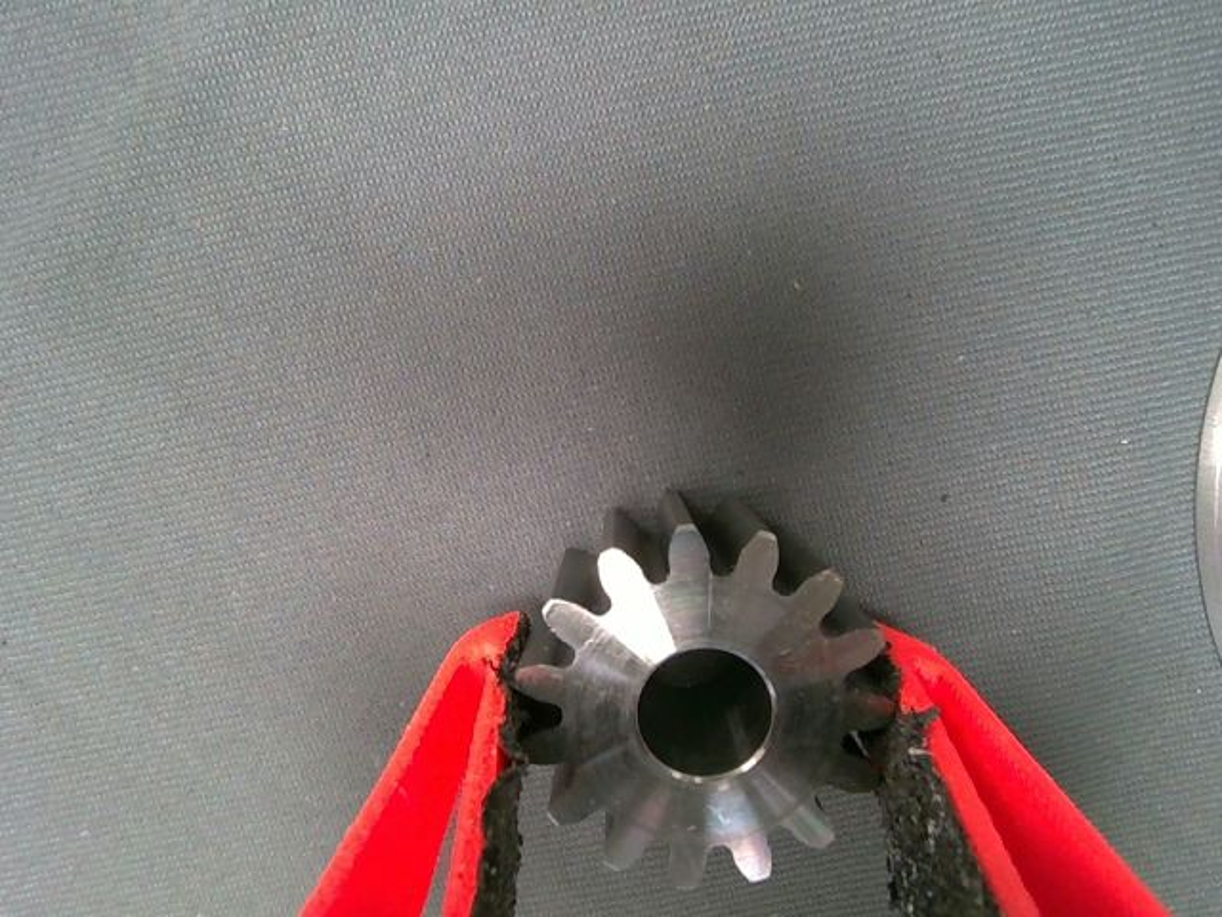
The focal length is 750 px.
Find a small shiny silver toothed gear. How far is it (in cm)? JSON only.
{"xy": [711, 707], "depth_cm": 8.5}
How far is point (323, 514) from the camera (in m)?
0.098
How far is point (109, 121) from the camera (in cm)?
9.0
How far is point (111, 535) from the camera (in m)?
0.098
